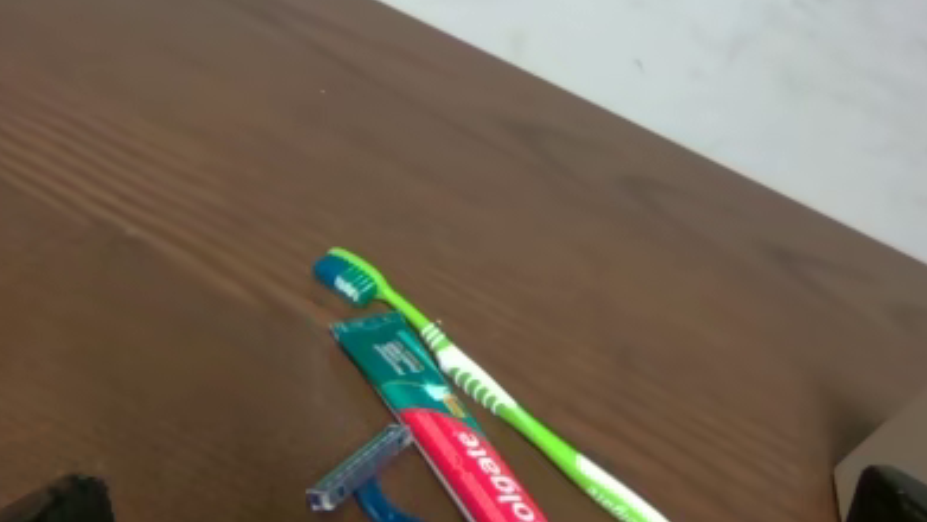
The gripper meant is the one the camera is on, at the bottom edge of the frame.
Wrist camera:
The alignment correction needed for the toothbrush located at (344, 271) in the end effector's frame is 51 millimeters left and 87 millimeters down.
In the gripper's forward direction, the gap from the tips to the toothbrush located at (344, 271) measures 222 millimeters.
